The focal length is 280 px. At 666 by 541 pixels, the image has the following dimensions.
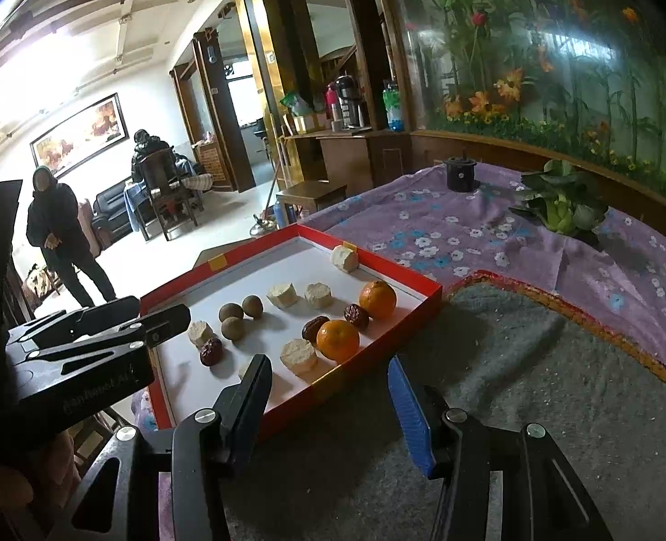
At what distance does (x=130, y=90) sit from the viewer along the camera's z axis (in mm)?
3035

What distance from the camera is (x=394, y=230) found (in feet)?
1.351

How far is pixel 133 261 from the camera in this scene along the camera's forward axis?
2498 millimetres

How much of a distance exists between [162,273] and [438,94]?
2414 mm

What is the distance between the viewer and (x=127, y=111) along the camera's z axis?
3.148 m

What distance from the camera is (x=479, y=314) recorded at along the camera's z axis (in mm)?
240

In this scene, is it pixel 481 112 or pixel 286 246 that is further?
pixel 481 112

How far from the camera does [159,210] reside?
2732 millimetres

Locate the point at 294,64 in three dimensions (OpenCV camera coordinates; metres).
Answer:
(-0.286, -1.626, 1.741)

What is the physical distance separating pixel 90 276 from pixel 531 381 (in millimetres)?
2556

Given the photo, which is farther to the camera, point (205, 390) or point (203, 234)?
point (203, 234)

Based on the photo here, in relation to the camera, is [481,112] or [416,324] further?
[481,112]

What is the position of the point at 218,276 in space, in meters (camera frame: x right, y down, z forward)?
(-0.159, 0.007, 0.368)

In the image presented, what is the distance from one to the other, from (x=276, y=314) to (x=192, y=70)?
4851 millimetres

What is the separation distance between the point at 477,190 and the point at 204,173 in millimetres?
4268

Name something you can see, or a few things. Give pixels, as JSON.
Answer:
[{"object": "person", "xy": [58, 237]}, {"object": "green plant", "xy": [561, 205]}, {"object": "red-rimmed white tray", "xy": [419, 298]}]

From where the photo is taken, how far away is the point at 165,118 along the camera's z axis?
362.8 cm

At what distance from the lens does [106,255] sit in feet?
9.680
